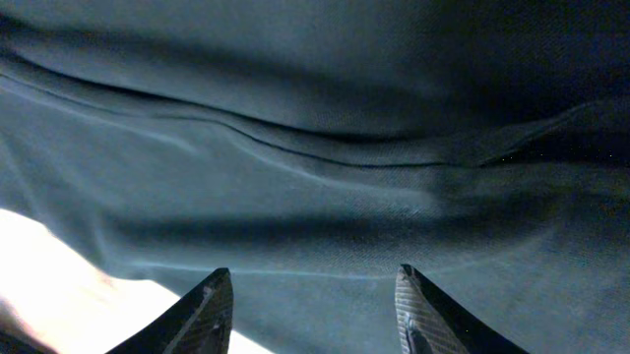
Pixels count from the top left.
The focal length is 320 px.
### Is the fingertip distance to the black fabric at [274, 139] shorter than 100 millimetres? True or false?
true

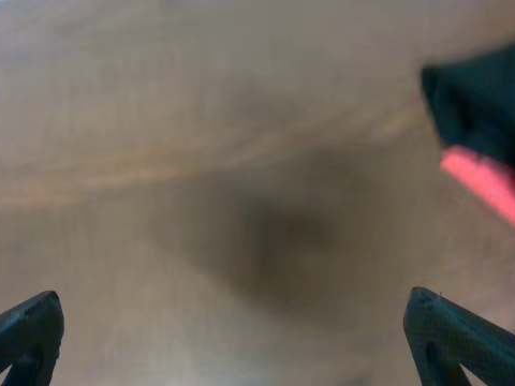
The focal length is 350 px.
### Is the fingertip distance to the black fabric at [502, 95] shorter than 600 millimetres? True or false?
true

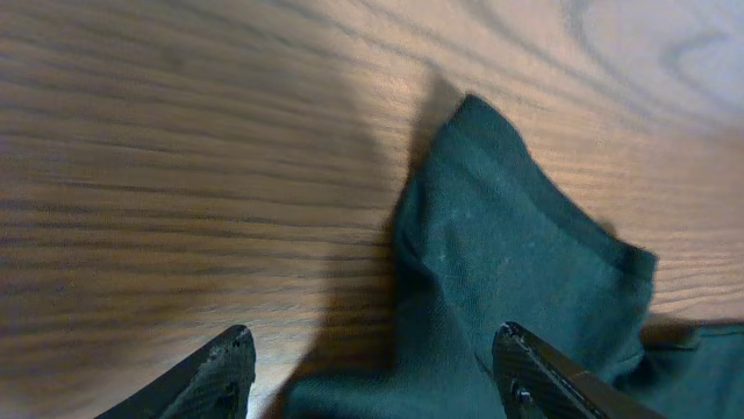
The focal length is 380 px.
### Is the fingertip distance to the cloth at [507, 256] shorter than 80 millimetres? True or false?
false

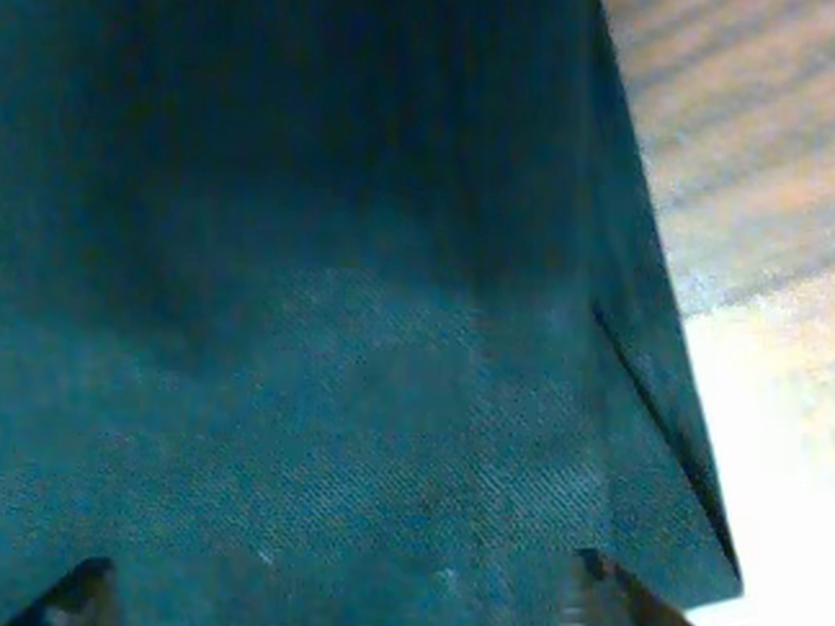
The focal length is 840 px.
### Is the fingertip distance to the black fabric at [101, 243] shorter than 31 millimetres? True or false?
false

